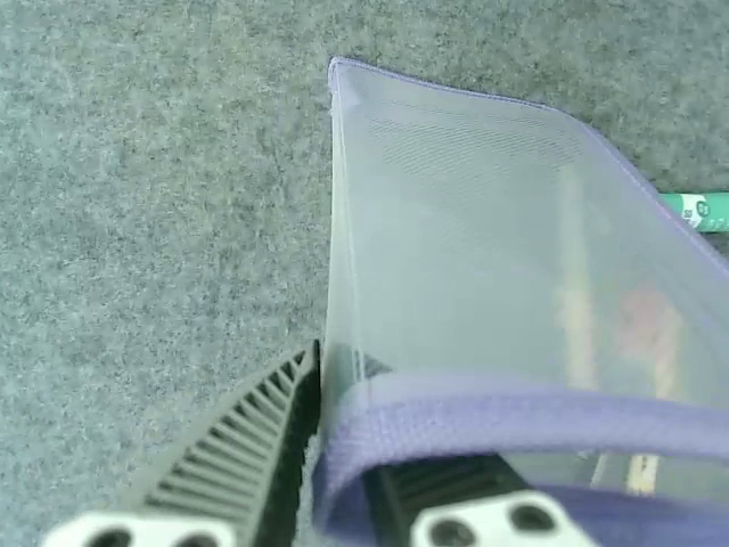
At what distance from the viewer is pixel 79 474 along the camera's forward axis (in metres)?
0.255

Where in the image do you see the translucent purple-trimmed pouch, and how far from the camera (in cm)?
(480, 251), 22.3 cm

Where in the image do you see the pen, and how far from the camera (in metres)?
[697, 210], 0.246 metres

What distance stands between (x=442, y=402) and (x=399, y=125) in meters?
0.180

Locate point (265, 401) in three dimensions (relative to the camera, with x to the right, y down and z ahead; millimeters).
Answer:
(-20, 26, 106)

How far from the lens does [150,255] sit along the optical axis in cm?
25.7

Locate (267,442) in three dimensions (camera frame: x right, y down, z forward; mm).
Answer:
(-18, 31, 94)

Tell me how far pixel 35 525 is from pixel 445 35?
12.61 inches

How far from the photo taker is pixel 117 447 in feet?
0.838

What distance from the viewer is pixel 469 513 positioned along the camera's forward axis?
7.3 cm

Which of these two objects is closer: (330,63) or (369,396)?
(369,396)

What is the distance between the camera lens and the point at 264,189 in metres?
0.259

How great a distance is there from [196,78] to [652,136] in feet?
0.768

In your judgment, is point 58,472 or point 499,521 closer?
point 499,521

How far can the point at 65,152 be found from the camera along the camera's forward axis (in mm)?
255

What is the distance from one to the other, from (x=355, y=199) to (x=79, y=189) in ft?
0.461

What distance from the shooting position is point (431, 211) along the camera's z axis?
0.746 ft

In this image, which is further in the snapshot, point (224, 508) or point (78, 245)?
point (78, 245)

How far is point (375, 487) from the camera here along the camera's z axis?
0.300 feet
